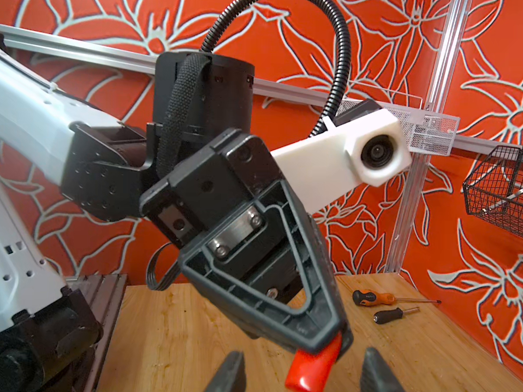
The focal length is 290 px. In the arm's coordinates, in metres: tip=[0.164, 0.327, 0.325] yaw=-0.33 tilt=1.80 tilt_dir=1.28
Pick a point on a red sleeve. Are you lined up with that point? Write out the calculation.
Red sleeve: pixel (311, 373)
Where the gripper would land if it went straight down: (301, 382)
Offset right in the image ≈ 0.003 m
Offset up in the image ≈ 0.004 m
Image right, in the arm's axes = (cos(yaw), sin(yaw)) = (cos(-0.33), sin(-0.33)) = (0.946, -0.324)
Image up, in the arm's axes = (-sin(yaw), cos(yaw)) = (0.324, 0.946)
Move = offset right × image right + offset up × image up = 0.003 × (0.946, -0.324) + 0.004 × (0.324, 0.946) = (0.004, 0.003) m
Goal = tip + move = (0.164, 0.327) + (0.004, 0.003) = (0.168, 0.330) m
Distance to move = √(0.004² + 0.003²) = 0.005 m
Lined up (within 0.02 m)? 0.005 < 0.02, so yes
